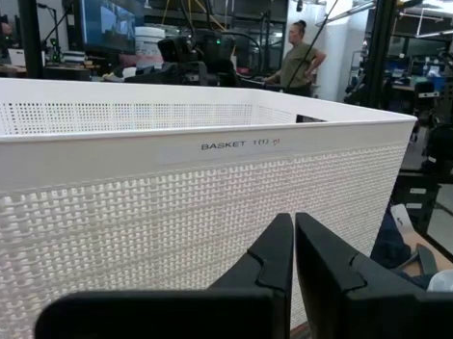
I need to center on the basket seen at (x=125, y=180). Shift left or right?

Left

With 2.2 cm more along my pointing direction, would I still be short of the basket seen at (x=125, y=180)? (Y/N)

Y

